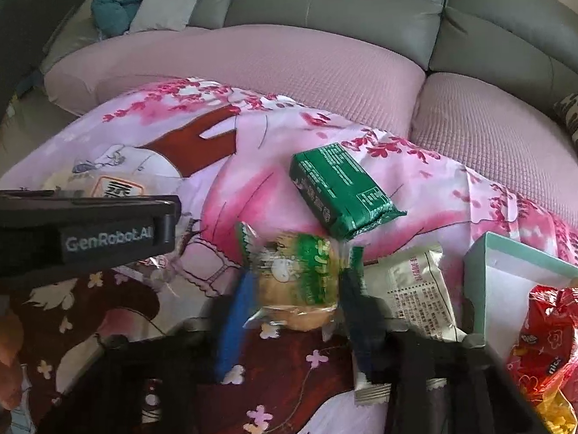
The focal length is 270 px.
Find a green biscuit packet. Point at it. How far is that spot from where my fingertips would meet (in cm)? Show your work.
Where the fingertips would meet: pixel (294, 278), depth ~ 12.9 cm
Green biscuit packet: pixel (341, 194), depth ~ 17.0 cm
Ahead = object depth - fingertip depth = 17.0 - 12.9 = 4.1 cm
Right of the fingertips ~ 3.1 cm
Down from the fingertips ~ -4.3 cm
Distance = sqrt(ahead**2 + right**2 + down**2) = sqrt(4.1**2 + 3.1**2 + (-4.3)**2) = 6.7 cm
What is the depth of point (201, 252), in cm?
15.7
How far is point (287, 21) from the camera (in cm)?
73.8
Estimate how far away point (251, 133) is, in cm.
24.2
